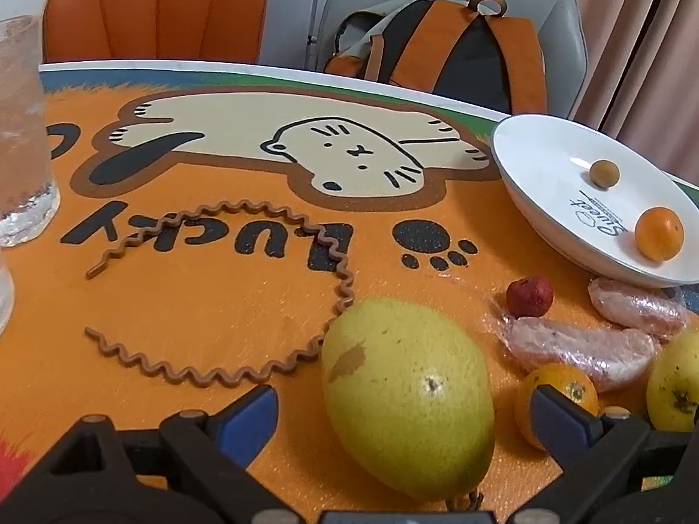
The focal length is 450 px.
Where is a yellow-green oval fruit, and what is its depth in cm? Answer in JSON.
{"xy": [409, 405], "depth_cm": 13.9}
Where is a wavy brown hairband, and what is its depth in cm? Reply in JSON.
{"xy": [306, 354], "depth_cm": 20.0}
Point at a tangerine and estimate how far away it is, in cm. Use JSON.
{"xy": [658, 232], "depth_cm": 29.6}
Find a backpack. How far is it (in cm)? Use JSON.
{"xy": [445, 48], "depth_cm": 62.6}
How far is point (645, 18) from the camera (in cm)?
115.9
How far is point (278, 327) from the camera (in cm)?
21.0
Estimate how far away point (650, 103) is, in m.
1.405
